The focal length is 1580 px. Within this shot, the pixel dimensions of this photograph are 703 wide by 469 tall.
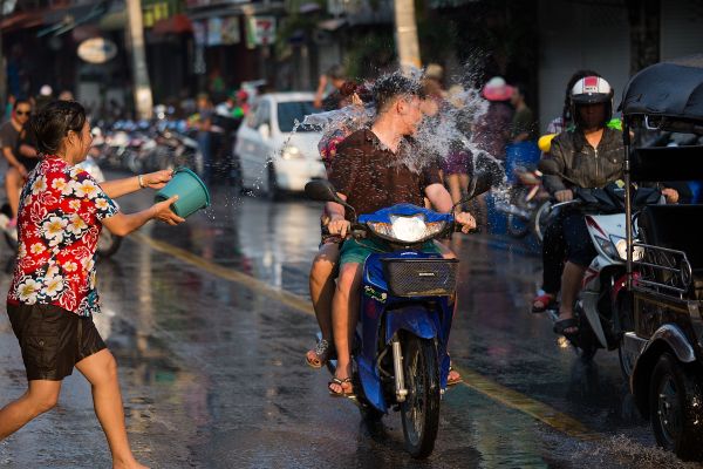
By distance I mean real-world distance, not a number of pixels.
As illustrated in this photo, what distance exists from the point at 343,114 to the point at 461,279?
213 inches

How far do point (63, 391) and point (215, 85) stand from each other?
3516cm

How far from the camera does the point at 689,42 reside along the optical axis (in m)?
21.5

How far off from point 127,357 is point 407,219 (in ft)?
10.7

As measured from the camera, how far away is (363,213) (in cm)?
750

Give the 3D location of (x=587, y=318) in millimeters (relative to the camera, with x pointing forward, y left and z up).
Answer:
(8984, -1345, -477)

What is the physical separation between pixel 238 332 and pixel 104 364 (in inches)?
174

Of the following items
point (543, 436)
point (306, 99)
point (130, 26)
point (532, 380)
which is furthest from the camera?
point (130, 26)

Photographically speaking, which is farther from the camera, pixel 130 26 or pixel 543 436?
pixel 130 26

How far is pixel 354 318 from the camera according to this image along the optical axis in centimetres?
747

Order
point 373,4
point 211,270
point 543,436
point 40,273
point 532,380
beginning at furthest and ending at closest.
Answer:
point 373,4 > point 211,270 > point 532,380 > point 543,436 > point 40,273

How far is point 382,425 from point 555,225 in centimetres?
226

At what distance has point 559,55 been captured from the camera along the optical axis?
2566 cm

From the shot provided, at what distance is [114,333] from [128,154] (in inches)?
1009

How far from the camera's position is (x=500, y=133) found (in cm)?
1553

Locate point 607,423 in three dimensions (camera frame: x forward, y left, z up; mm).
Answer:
(7742, -1257, -929)

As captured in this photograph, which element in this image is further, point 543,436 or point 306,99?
point 306,99

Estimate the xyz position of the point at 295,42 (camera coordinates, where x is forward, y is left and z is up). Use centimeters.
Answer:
(3838, 135, 466)

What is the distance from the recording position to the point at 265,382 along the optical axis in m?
8.86

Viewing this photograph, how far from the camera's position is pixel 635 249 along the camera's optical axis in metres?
8.38

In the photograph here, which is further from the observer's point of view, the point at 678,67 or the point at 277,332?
the point at 277,332

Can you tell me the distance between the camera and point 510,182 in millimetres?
11367

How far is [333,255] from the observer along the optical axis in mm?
7648
